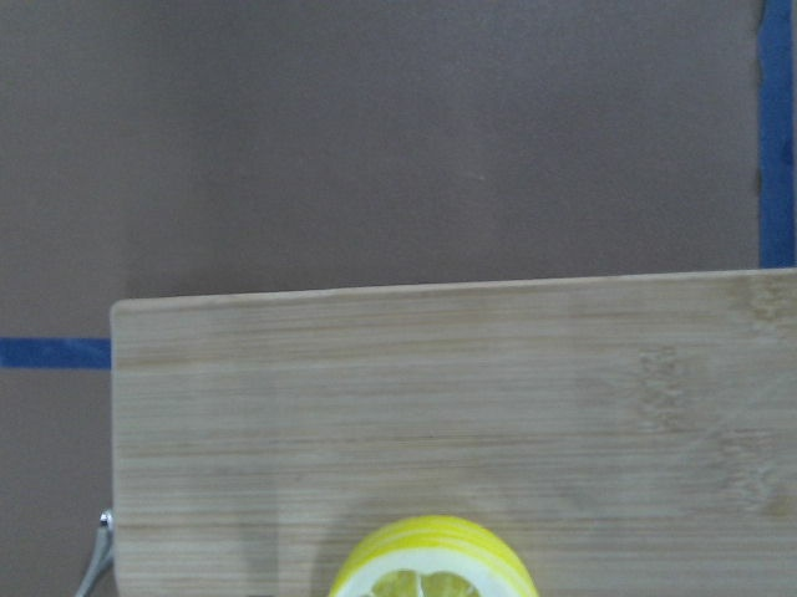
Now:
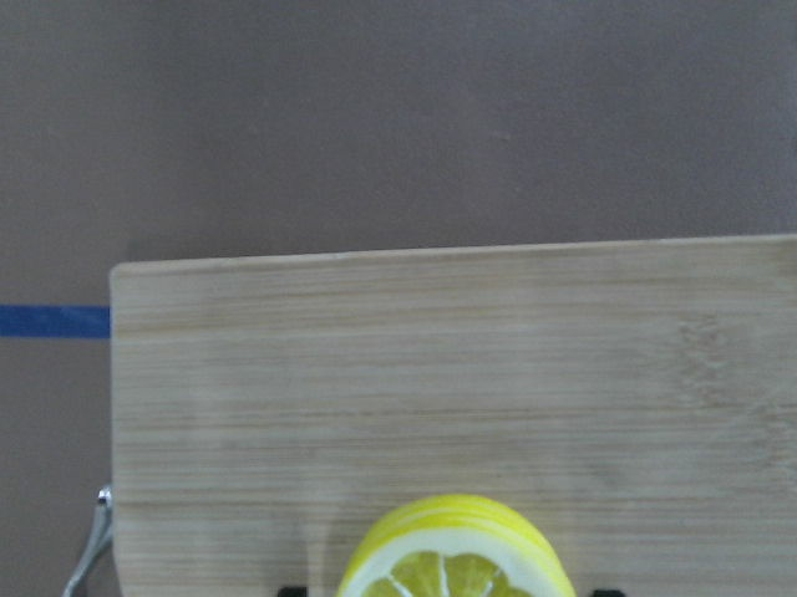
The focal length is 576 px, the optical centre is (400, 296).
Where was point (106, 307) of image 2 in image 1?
[107, 340]
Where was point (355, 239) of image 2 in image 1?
[340, 274]
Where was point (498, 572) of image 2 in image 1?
[471, 590]
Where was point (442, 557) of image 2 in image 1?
[419, 576]
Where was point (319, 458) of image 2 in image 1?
[306, 482]
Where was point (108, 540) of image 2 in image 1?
[110, 560]
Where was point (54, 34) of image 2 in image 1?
[56, 81]
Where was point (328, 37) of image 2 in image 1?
[313, 85]
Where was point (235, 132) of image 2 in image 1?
[227, 174]
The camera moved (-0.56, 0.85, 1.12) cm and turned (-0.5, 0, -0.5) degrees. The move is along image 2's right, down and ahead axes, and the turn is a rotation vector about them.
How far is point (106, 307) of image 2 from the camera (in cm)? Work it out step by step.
In image 1: (107, 340)
Lens distortion: small
Without the rotation = (107, 340) rotated by (0.5, 0, 0.5) degrees = (107, 332)
Disparity in y = 332 - 307 = 25 px
Pixels from centre = 332 - 296 = 36 px
Depth = (focal length · move down - pixels from centre · move ahead) / disparity = (576 · 0.85 - 36 · 1.12) / 25 = (489.6 - 40.32) / 25 = 449.28 / 25 = 18.0 cm
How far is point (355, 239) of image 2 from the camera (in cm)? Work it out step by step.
In image 1: (340, 274)
Lens distortion: small
Without the rotation = (340, 274) rotated by (0.5, 0, 0.5) degrees = (340, 268)
Disparity in y = 268 - 239 = 29 px
Pixels from centre = 268 - 296 = -28 px
Depth = (focal length · move down - pixels from centre · move ahead) / disparity = (576 · 0.85 - (-28) · 1.12) / 29 = (489.6 - (-31.36)) / 29 = 520.96 / 29 = 18.0 cm
